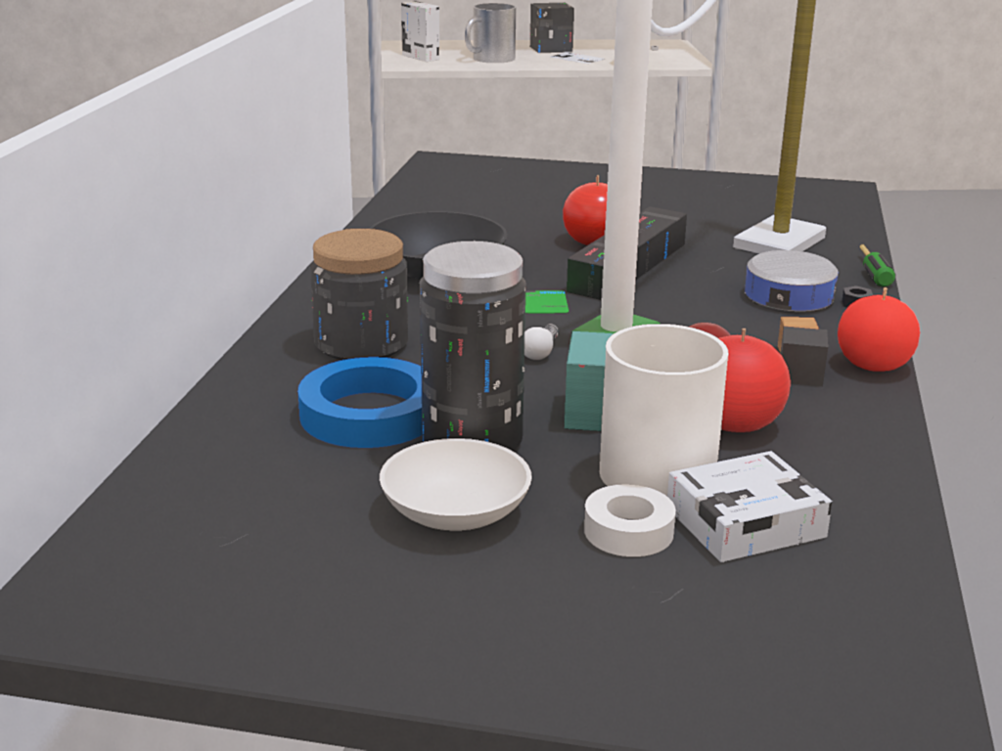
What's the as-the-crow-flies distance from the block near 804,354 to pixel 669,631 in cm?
About 37.0cm.

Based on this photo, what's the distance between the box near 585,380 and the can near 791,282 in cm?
About 31.3cm.

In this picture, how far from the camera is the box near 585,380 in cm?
About 97.3cm.

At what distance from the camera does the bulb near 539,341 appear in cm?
About 108.9cm.

